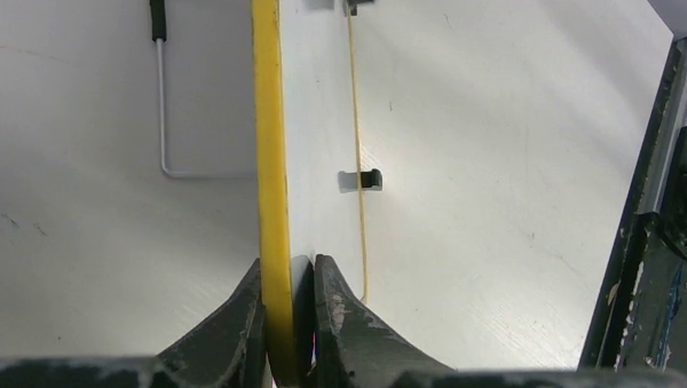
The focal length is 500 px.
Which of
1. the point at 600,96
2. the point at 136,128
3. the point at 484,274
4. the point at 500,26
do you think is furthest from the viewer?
the point at 600,96

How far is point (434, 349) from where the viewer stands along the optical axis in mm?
411

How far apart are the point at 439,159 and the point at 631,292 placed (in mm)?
289

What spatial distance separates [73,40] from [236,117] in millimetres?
120

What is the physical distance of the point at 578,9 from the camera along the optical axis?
65.7cm

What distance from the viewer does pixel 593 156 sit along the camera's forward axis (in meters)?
0.60

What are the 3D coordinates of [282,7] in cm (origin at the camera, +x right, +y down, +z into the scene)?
(-1.6, -4.7, 12.4)

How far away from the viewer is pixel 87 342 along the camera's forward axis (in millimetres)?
276

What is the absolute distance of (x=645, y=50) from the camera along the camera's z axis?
2.384 feet

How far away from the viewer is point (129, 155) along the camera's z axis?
0.32 metres

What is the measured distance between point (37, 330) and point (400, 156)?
0.30 m

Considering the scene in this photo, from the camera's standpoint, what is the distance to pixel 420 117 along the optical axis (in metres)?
0.46

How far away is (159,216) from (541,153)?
406mm

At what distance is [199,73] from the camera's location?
1.171 feet

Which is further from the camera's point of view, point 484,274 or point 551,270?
point 551,270

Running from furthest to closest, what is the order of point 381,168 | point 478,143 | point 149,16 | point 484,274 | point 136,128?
point 478,143 → point 484,274 → point 381,168 → point 149,16 → point 136,128

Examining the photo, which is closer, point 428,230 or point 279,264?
point 279,264

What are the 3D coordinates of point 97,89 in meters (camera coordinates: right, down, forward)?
(-0.163, -0.069, 0.316)

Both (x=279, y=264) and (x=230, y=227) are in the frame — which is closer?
(x=279, y=264)

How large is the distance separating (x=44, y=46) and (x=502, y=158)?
412mm

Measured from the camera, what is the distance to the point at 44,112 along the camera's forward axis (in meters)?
0.29

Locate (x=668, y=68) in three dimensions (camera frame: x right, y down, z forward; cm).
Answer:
(46.6, -18.2, 75.6)

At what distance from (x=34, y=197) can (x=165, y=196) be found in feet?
0.26
